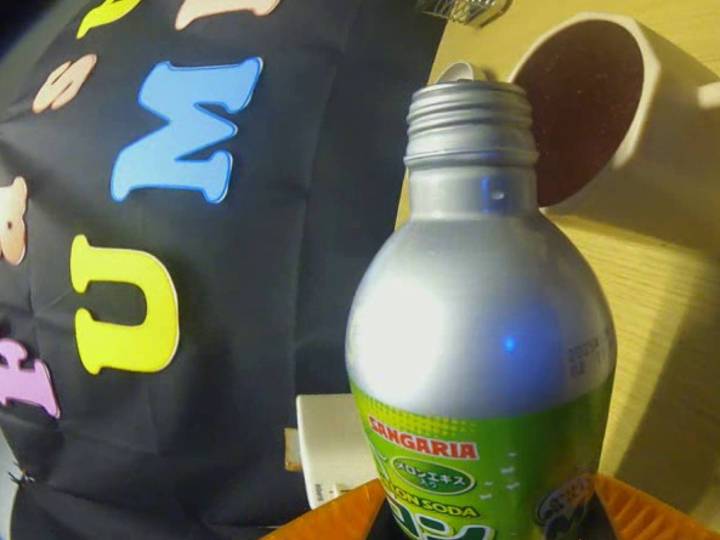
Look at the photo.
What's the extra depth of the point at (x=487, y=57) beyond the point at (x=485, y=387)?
Approx. 33.2 cm.
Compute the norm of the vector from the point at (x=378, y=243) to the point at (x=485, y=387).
Approx. 68.3 cm.
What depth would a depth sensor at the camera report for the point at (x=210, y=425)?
Approx. 76.6 cm.
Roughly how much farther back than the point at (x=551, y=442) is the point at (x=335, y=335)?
Approx. 69.5 cm.
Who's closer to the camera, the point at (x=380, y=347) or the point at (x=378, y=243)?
The point at (x=380, y=347).
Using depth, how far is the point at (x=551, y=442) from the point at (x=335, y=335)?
Approx. 70.7 cm.
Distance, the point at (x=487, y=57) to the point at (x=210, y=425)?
Approx. 88.8 cm.
